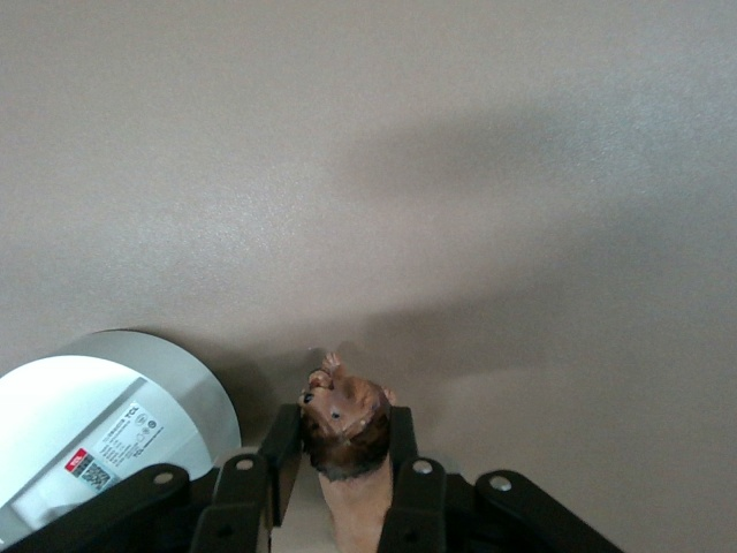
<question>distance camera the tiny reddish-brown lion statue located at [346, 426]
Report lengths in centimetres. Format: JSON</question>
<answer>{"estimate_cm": 14.4}</answer>
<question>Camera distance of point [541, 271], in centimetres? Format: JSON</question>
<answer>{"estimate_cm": 21.2}</answer>
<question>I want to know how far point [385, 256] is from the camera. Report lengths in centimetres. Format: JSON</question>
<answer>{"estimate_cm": 21.3}</answer>
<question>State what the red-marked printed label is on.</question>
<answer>The round white object</answer>
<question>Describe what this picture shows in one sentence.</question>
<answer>A black two-fingered gripper holds a small brown animal figurine above a plain greyish-beige surface, with a round white object bearing a printed label at the lower left.</answer>
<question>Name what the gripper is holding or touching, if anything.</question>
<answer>A small brown animal figurine</answer>
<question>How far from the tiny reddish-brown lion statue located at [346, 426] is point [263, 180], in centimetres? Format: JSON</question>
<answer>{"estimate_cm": 12.2}</answer>
